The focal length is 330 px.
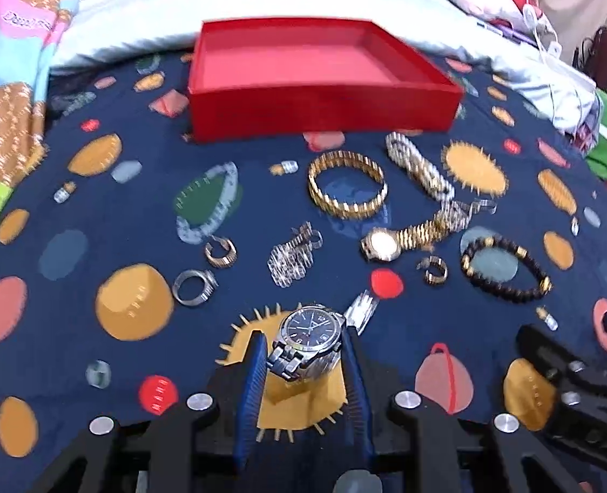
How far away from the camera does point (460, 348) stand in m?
0.166

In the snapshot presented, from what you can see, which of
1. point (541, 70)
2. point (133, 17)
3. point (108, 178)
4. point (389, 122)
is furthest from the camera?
point (541, 70)

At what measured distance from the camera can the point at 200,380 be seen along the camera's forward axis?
145 millimetres

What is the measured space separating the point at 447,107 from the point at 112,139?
31.0 centimetres

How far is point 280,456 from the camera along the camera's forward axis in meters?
0.127

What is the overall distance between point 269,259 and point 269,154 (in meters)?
0.098

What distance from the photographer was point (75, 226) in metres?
0.195

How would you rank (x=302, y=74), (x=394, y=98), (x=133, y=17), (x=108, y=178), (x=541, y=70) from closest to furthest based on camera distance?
(x=108, y=178) < (x=394, y=98) < (x=302, y=74) < (x=133, y=17) < (x=541, y=70)

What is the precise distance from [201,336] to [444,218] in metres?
0.177

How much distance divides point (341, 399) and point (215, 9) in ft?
1.872

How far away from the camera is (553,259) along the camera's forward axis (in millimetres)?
211

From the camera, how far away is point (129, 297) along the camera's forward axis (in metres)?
0.168

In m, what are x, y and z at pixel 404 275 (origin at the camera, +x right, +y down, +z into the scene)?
(0.061, 0.017, 0.193)

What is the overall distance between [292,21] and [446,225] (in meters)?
0.357

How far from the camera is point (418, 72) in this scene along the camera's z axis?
32.0cm

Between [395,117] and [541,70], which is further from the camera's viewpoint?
[541,70]

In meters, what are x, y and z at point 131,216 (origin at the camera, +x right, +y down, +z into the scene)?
(-0.117, -0.021, 0.204)

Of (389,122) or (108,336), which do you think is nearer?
(108,336)

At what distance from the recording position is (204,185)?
22.5 cm

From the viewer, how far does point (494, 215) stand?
0.233m

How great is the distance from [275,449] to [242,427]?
78 mm

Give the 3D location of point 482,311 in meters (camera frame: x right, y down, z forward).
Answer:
(0.110, 0.040, 0.181)

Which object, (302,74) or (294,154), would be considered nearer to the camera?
(294,154)
